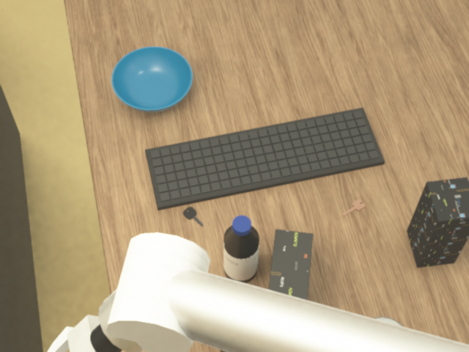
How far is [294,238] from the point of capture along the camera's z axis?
1313 mm

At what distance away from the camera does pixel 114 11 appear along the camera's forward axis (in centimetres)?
170.4

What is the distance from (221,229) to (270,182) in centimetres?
12.6

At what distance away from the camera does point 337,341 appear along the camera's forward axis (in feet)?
2.580

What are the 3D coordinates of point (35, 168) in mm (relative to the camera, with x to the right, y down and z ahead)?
(-599, -23, 2394)

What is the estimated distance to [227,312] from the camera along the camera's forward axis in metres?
0.851

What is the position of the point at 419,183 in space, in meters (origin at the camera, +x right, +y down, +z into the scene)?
(0.345, 0.014, 1.482)

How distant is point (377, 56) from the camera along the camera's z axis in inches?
64.66

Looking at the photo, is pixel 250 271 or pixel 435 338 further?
pixel 250 271

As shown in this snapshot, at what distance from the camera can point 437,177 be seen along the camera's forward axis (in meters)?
1.490

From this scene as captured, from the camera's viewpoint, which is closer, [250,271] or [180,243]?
[180,243]

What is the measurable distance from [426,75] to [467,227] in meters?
0.445

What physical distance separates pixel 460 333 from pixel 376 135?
414mm

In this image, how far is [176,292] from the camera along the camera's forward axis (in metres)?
0.888

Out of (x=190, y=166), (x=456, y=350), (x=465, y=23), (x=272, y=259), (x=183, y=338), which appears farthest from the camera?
(x=465, y=23)

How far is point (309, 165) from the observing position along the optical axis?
4.873ft

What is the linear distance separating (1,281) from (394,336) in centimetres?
114.5
